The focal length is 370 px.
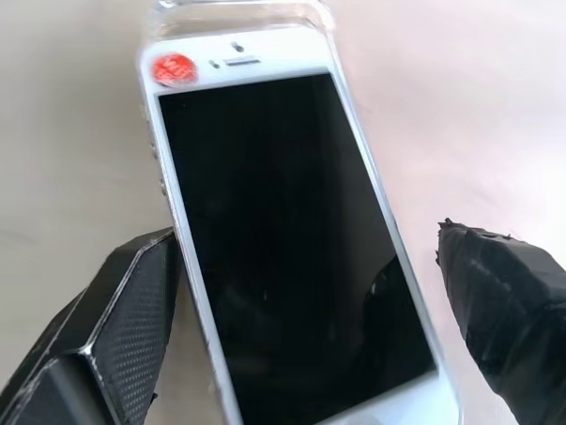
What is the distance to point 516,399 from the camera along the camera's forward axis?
6.7cm

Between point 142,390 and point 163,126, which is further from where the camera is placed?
point 163,126

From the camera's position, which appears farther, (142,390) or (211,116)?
(211,116)

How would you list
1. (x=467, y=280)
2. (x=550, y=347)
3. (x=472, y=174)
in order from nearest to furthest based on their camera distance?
(x=550, y=347) → (x=467, y=280) → (x=472, y=174)

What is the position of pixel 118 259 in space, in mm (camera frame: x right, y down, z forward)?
(-33, 9, 73)

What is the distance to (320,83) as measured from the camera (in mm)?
111

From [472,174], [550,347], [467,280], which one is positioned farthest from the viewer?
[472,174]

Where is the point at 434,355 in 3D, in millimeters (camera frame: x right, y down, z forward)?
(39, 37, 95)

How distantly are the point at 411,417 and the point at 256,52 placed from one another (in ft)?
0.359

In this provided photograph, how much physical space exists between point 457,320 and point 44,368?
0.085 m

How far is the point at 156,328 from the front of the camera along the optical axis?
80 millimetres

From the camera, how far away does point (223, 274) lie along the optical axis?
0.286 feet

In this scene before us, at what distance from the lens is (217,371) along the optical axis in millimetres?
82

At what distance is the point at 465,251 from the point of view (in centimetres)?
8.8

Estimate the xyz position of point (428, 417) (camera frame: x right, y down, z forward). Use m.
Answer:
(0.037, 0.053, 0.095)

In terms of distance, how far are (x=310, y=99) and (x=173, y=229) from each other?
0.176 ft

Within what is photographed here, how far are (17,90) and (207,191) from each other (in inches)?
2.53

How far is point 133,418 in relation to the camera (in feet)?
0.220

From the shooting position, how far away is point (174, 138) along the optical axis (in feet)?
0.326

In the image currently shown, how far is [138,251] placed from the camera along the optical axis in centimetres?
7.5

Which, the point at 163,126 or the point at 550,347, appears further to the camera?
the point at 163,126

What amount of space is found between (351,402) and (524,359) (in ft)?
0.130

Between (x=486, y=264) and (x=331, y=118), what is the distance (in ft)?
0.188
